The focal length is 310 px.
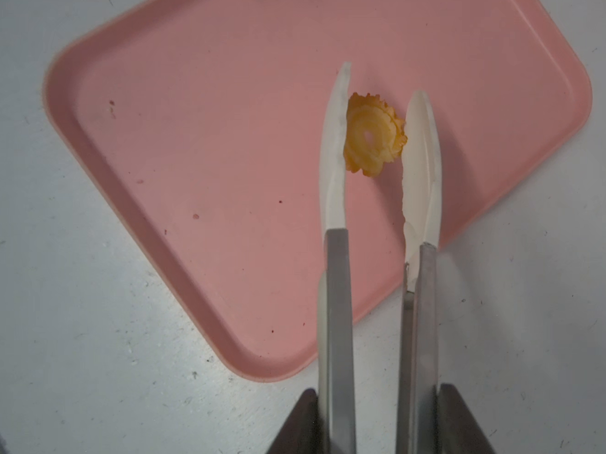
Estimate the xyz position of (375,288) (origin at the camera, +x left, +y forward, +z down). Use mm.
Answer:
(-47, 191, 37)

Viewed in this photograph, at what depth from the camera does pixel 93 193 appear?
21.2 centimetres

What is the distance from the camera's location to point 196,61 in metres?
0.220

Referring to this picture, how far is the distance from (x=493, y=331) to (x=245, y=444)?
0.170 meters

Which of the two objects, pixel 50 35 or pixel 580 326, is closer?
pixel 580 326

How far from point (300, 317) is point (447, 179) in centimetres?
13.2

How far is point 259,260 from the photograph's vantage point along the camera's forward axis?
198mm

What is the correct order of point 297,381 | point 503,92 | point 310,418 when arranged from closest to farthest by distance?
point 310,418 → point 297,381 → point 503,92

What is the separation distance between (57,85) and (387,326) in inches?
9.63

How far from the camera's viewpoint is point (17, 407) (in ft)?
0.640

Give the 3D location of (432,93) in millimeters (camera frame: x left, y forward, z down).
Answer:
(-95, 213, -90)

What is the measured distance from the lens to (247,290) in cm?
19.5

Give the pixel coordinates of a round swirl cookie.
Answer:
[374, 135]

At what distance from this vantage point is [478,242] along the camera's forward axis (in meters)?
0.199

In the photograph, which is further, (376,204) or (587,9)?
(587,9)

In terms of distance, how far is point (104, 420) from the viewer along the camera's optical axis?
0.639 ft

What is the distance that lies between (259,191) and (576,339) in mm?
241

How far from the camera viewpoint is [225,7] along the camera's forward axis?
0.734ft
